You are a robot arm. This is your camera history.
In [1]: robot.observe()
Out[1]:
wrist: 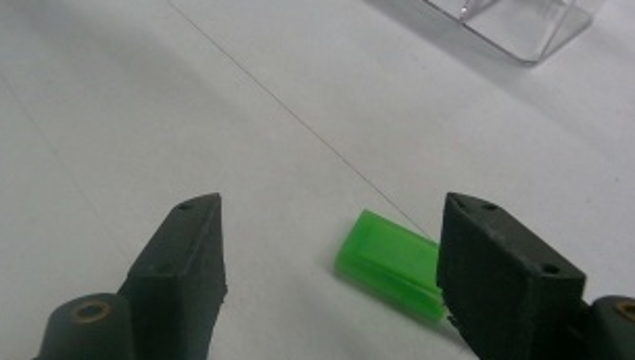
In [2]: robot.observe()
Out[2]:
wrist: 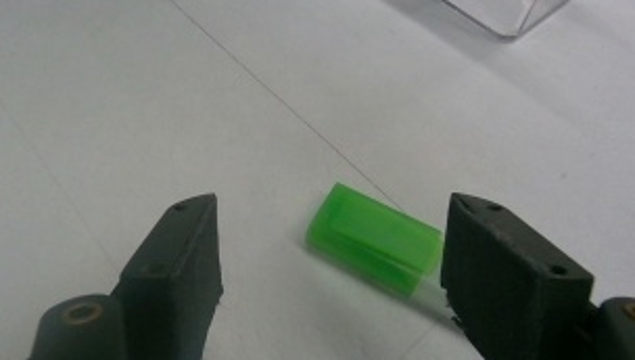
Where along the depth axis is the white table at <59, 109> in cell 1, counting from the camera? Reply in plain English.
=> Along the camera's viewing axis, the white table at <59, 109> in cell 1 is 20.2 cm out.
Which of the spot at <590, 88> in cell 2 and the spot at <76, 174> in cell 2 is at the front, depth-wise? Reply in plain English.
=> Looking at the spot at <590, 88> in cell 2 and the spot at <76, 174> in cell 2, the camera sits closer to the spot at <76, 174> in cell 2.
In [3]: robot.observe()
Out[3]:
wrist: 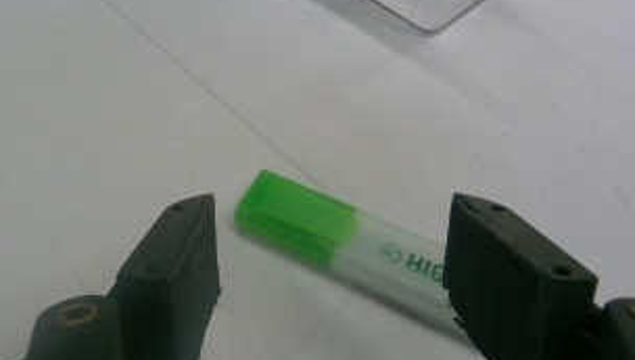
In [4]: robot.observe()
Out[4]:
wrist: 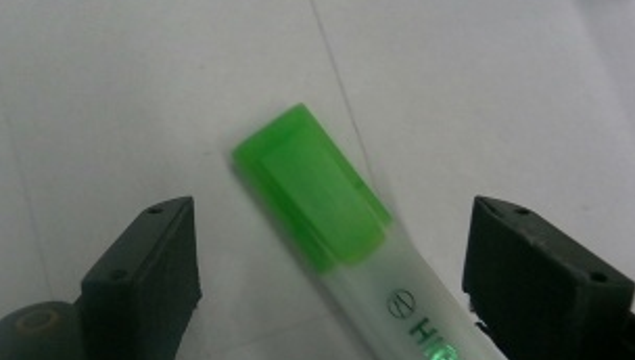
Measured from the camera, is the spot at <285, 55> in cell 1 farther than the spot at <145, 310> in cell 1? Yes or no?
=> yes
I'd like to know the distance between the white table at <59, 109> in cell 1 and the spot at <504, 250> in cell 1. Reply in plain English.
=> The white table at <59, 109> in cell 1 and the spot at <504, 250> in cell 1 are 19.9 cm apart.
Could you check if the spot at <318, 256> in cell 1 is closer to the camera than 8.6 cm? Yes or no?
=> no
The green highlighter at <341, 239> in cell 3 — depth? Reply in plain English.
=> From the lens, the green highlighter at <341, 239> in cell 3 is about 15.6 cm away.
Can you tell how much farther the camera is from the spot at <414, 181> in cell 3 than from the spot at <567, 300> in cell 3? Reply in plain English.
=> Relative to the spot at <567, 300> in cell 3, the spot at <414, 181> in cell 3 is further back by 12.0 cm.
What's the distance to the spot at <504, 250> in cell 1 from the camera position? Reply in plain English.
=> The camera sees the spot at <504, 250> in cell 1 at a depth of 7.7 cm.
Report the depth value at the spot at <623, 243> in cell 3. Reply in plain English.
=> Along the camera's viewing axis, the spot at <623, 243> in cell 3 is 17.7 cm out.
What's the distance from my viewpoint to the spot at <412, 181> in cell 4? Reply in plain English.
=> The range from the camera to the spot at <412, 181> in cell 4 is 13.4 cm.
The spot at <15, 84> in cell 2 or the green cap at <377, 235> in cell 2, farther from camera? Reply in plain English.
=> From the camera's viewpoint, the farther of the spot at <15, 84> in cell 2 and the green cap at <377, 235> in cell 2 is the spot at <15, 84> in cell 2.
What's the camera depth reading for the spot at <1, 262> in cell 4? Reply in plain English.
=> In camera coordinates, the spot at <1, 262> in cell 4 has a depth of 11.3 cm.
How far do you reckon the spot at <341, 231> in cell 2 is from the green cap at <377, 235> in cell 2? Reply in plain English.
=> Measured in 3D, the distance from the spot at <341, 231> in cell 2 to the green cap at <377, 235> in cell 2 is 1.2 cm.
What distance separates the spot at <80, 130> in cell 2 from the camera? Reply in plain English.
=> Seen from the camera, the spot at <80, 130> in cell 2 lies at a depth of 18.1 cm.
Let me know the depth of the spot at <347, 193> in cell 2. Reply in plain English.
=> Measured from the camera, the spot at <347, 193> in cell 2 is 15.6 cm away.
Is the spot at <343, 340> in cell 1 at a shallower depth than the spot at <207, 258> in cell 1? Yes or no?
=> no
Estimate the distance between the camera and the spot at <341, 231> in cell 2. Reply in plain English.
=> Relative to the camera, the spot at <341, 231> in cell 2 sits at a depth of 14.8 cm.
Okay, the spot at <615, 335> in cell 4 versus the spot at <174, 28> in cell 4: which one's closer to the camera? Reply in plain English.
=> Measured from the camera, the closer of the spot at <615, 335> in cell 4 and the spot at <174, 28> in cell 4 is the spot at <615, 335> in cell 4.
